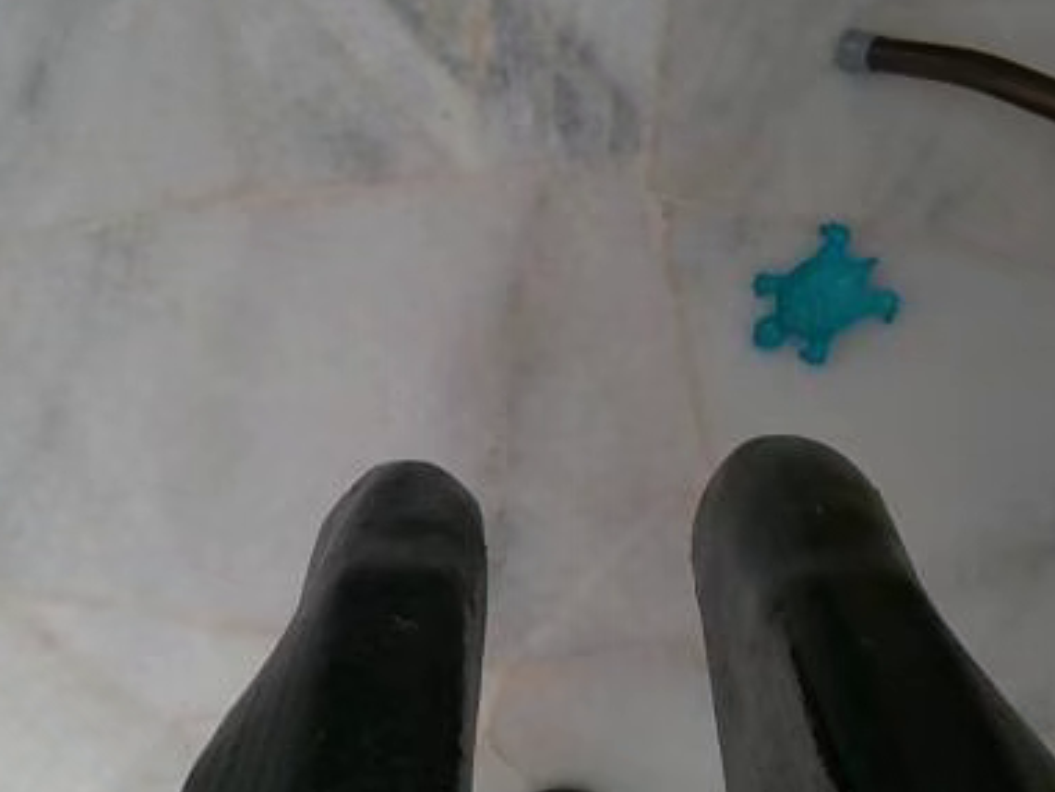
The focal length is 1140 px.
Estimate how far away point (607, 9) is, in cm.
72.5
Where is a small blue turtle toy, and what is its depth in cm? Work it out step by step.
Pixel: (826, 292)
Opposite edges: (754, 337), (877, 261)
Size in the image = sqrt((877 - 754)^2 + (337 - 261)^2) = 145 px
True size ≈ 9.0 cm
Depth = focal length * true size / size in the image = 1140 * 9.0 / 145 = 70.8 cm
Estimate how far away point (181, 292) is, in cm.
68.4
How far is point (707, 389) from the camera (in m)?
0.693
